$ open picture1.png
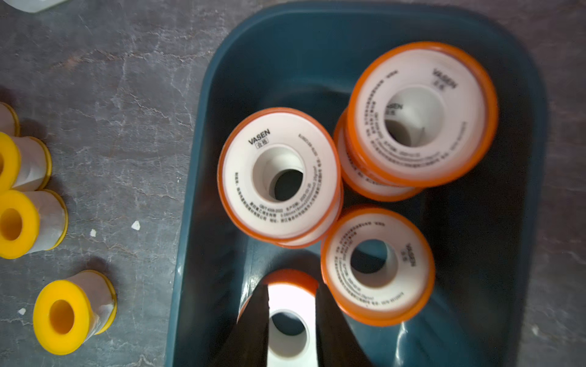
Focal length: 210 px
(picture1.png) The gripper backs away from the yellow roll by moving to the right.
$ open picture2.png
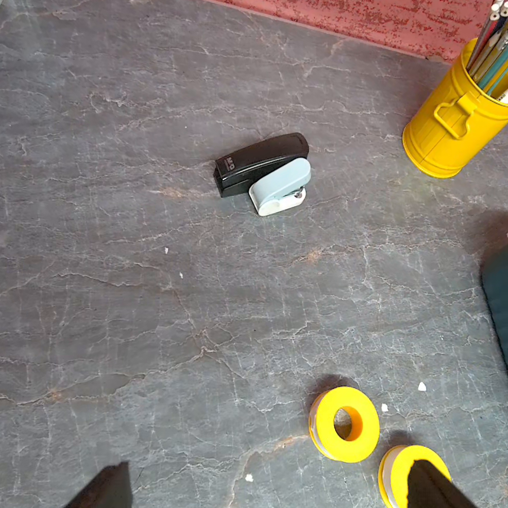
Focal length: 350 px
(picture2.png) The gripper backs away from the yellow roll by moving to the left.
